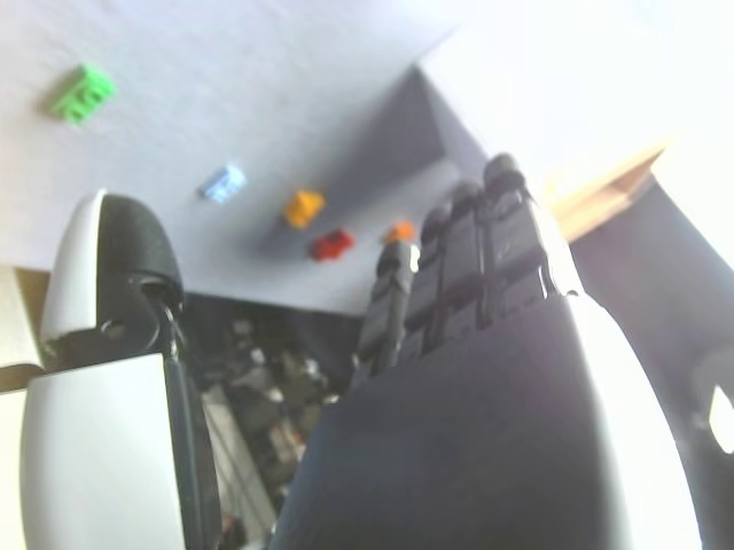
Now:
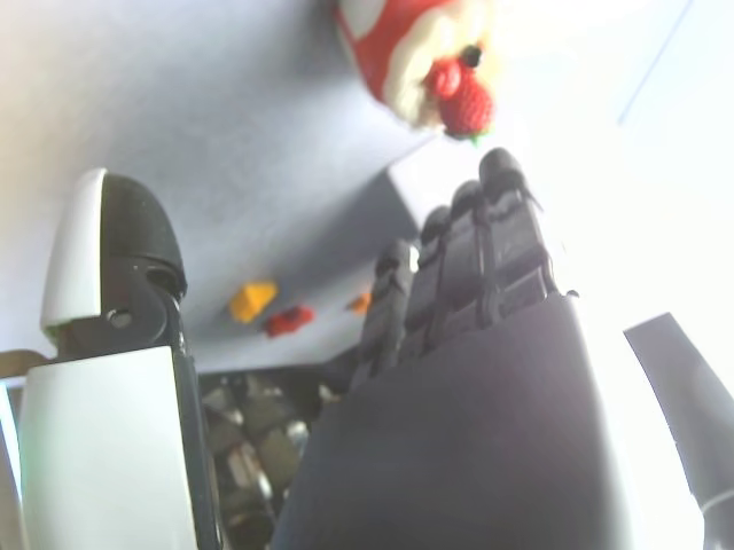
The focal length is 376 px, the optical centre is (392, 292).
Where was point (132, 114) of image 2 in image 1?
out of view
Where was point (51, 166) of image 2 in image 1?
[171, 28]
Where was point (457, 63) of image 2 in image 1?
out of view
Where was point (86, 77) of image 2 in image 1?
out of view
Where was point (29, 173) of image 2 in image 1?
[156, 33]
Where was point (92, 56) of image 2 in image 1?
out of view
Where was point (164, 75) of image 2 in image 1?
out of view
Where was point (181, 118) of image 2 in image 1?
out of view
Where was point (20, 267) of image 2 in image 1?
[135, 134]
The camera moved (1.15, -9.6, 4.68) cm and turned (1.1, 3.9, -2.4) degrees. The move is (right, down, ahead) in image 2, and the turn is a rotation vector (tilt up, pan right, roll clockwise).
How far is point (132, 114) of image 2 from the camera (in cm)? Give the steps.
Match in image 1: out of view, so can't triangulate
Depth by eye: about 15.1 cm
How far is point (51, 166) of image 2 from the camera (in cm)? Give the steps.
Match in image 1: (171, 28)
Lens distortion: small
Corrected for the turn = (171, 28) rotated by (-1.1, -3.9, 2.4) degrees = (150, 18)
Shift in y = 18 - 166 = -148 px
Pixels from centre = 18 - 292 = -274 px
Depth = (focal length * move down - pixels from centre * move ahead) / shift = (376 * (-9.6) - (-274) * 4.68) / (-148) = (-3609.6 - (-1282.32)) / (-148) = -2327.28 / (-148) = 15.7 cm
